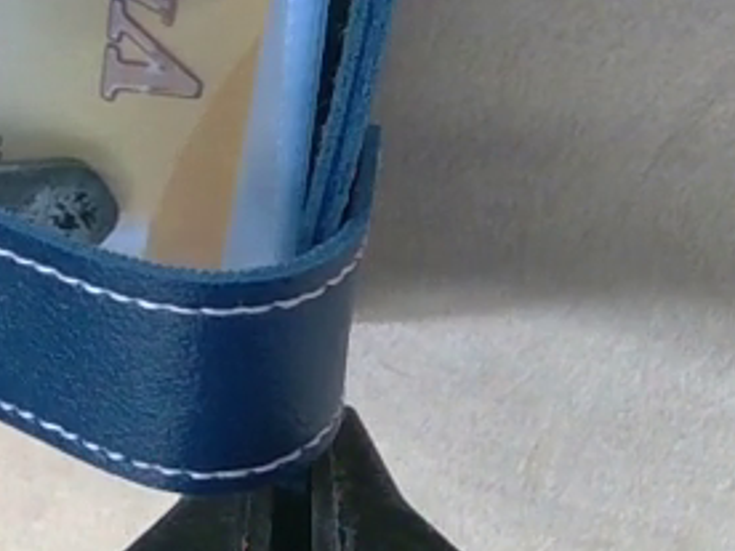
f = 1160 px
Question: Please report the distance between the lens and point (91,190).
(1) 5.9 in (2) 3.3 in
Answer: (1)

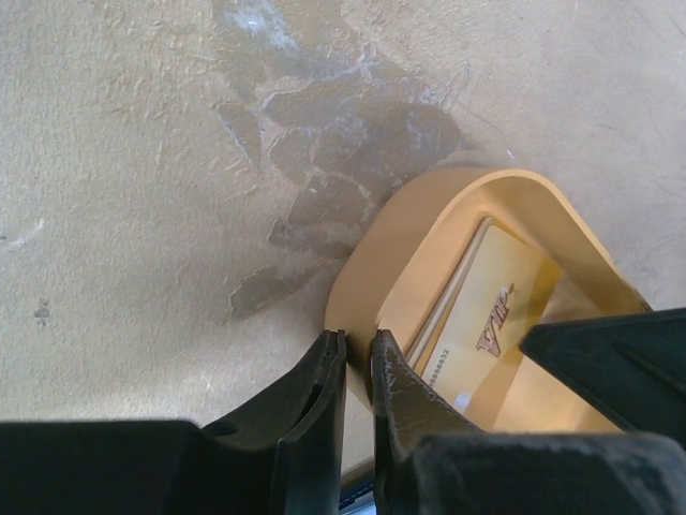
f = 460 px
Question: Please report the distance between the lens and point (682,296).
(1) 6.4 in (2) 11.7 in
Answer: (2)

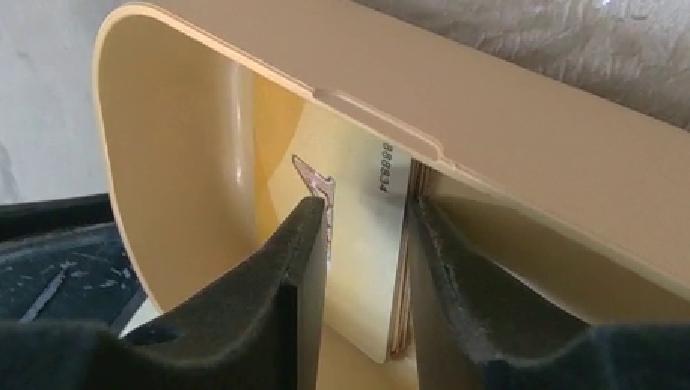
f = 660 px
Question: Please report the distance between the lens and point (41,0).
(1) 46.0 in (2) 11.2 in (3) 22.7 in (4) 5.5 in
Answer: (2)

